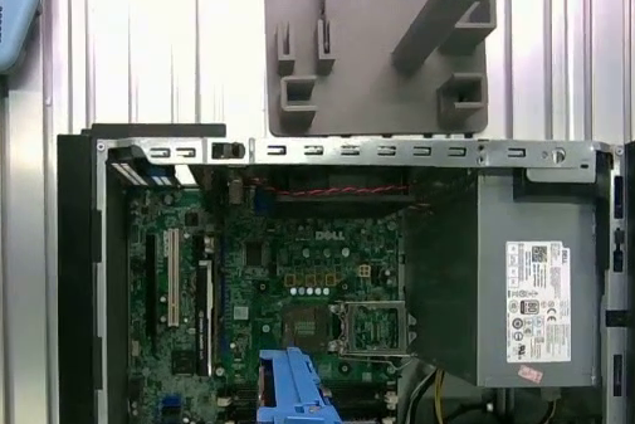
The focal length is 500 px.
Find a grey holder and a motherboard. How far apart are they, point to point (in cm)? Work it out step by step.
Grey holder: at (376, 54), depth ≈ 46.6 cm
Motherboard: at (231, 284), depth ≈ 45.2 cm
Difference in the image plane ≈ 25.4 cm
Depth difference = 46.6 - 45.2 = 1.4 cm
Total distance = √(difference in the image plane² + depth difference²) = √(25.4² + 1.4²) = 25.4 cm
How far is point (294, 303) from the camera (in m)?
0.45
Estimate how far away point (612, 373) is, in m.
0.31
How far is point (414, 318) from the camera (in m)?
0.43
